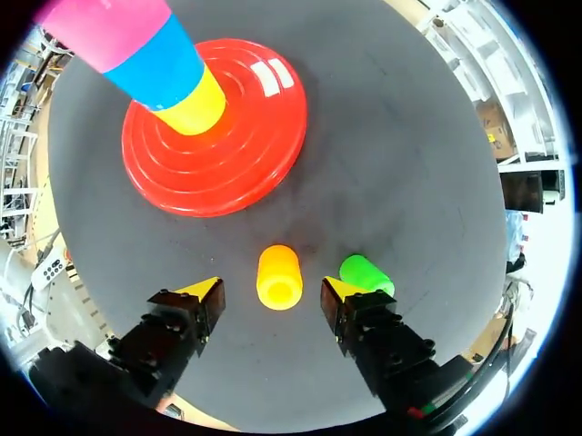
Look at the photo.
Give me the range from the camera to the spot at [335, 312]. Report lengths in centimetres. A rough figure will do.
8 centimetres.
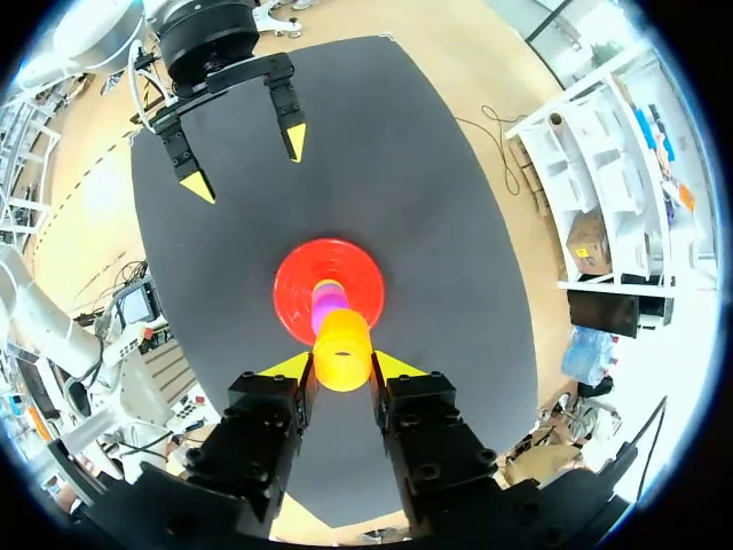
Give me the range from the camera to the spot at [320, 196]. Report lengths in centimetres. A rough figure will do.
38 centimetres.
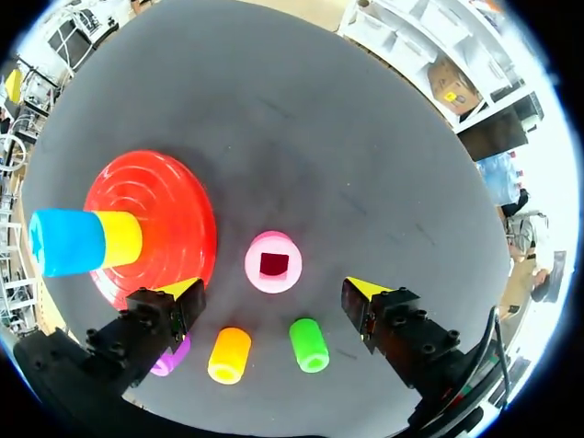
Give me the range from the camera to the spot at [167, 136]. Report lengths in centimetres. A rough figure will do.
16 centimetres.
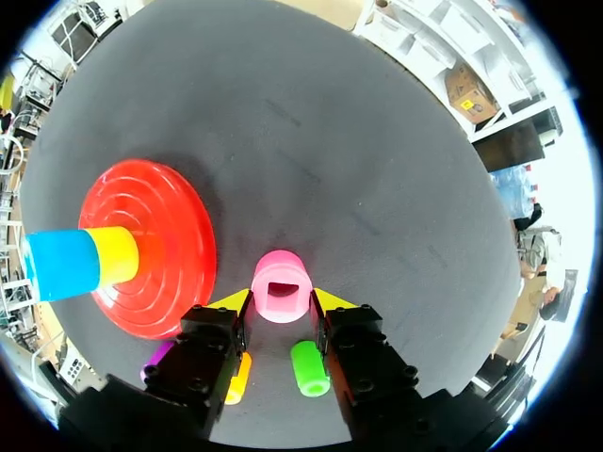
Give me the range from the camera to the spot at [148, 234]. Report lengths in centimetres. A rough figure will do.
13 centimetres.
